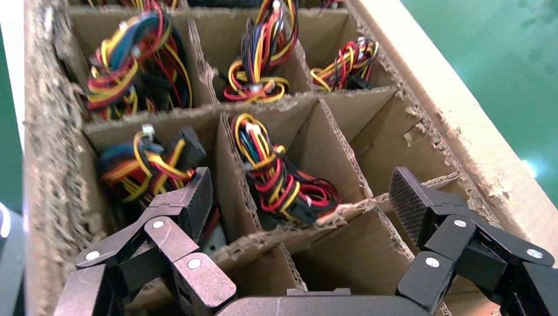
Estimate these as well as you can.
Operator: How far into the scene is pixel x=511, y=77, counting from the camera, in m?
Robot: 2.038
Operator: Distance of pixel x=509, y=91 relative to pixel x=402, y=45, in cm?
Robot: 218.1
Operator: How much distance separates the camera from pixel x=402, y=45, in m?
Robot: 0.324
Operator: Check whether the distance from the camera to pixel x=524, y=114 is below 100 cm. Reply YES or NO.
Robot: NO
